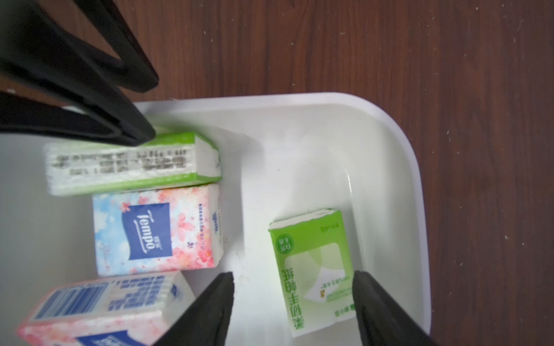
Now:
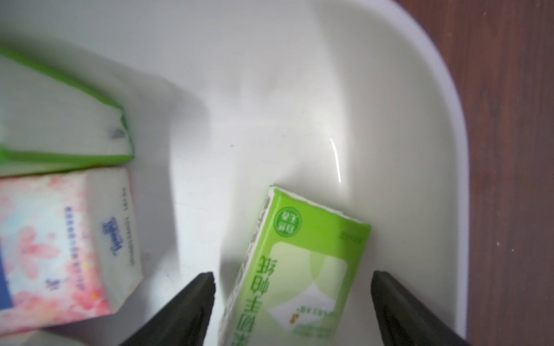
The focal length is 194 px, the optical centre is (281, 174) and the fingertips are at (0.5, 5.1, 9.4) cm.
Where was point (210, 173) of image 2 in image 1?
[264, 187]
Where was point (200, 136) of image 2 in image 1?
[259, 164]
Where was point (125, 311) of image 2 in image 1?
[216, 269]
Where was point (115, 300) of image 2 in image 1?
[215, 259]
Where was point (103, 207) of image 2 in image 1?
[212, 205]
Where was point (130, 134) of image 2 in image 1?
[221, 164]
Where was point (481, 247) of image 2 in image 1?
[489, 240]
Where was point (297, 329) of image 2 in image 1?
[328, 298]
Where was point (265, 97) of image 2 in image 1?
[299, 141]
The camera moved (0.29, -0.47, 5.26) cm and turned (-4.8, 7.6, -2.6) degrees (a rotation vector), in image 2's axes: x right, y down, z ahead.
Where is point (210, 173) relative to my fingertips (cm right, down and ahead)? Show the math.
In image 1: (264, 187)
Lens distortion: small
Without the rotation = (264, 187) rotated by (4.8, -7.6, 2.6) degrees = (237, 169)
Disparity in x = 237 - 210 = 27 px
Pixels from centre = 237 - 281 = -44 px
Depth = (focal length * move right - pixels from centre * move ahead) / disparity = (194 * 0.29 - (-44) * 5.26) / 27 = (56.26 - (-231.44)) / 27 = 287.7 / 27 = 10.7 cm
Right of the camera = (x - centre x) * depth / focal length = (210 - 281) * 10.7 / 194 = -3.9 cm
Down from the camera = (y - centre y) * depth / focal length = (173 - 174) * 10.7 / 194 = -0.1 cm
From the fingertips = (right, down, depth) - fingertips = (-3.9, -0.1, 10.7) - (0.5, 5.1, 9.4) = (-4.4, -5.2, 1.3) cm
Would the fingertips close on that exact spot? no
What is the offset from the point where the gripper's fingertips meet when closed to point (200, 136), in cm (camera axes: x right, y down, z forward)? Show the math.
In image 1: (259, 164)
Lens distortion: small
Without the rotation = (259, 164) rotated by (4.8, -7.6, 2.6) degrees = (233, 146)
Disparity in x = 233 - 200 = 33 px
Pixels from centre = 233 - 281 = -48 px
Depth = (focal length * move right - pixels from centre * move ahead) / disparity = (194 * 0.29 - (-48) * 5.26) / 33 = (56.26 - (-252.48)) / 33 = 308.74 / 33 = 9.4 cm
Right of the camera = (x - centre x) * depth / focal length = (200 - 281) * 9.4 / 194 = -3.9 cm
Down from the camera = (y - centre y) * depth / focal length = (136 - 174) * 9.4 / 194 = -1.8 cm
From the fingertips = (right, down, depth) - fingertips = (-3.9, -1.8, 9.4) - (0.5, 5.1, 9.4) = (-4.4, -6.9, 0.0) cm
Would the fingertips close on that exact spot? no
